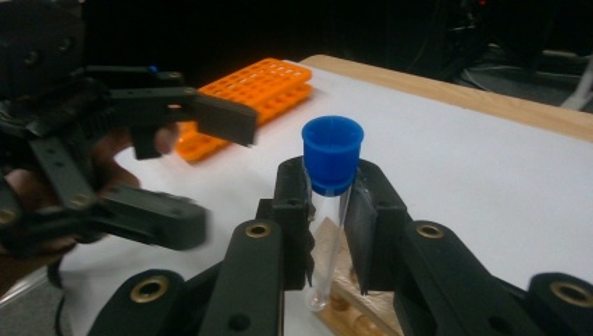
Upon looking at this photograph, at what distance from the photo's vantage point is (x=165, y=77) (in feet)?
0.621

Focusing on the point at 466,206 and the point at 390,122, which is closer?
the point at 466,206

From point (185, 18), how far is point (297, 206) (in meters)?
1.173

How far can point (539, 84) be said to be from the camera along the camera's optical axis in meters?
1.568

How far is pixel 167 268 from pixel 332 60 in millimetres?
547

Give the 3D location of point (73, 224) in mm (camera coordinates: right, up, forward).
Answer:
(-87, -22, 118)

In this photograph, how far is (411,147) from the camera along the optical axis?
0.372 meters

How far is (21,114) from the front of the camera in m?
0.141

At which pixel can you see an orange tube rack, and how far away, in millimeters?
[255,87], 475 millimeters

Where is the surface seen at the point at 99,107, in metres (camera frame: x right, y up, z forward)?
(-0.108, 0.033, 0.167)

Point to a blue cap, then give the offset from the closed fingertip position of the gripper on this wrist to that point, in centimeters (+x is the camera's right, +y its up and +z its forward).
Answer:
(332,157), offset (-0.1, 0.9, -4.5)

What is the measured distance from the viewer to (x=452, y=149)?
35.8 centimetres

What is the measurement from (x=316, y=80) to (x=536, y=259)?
42.7 cm

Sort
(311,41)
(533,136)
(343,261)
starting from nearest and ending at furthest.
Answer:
(343,261) → (533,136) → (311,41)

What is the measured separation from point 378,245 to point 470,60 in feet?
7.018

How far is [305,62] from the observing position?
70.2 cm

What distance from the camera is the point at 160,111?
0.581 feet

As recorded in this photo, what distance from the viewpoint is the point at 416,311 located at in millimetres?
66

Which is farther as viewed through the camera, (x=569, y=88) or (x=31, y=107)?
(x=569, y=88)
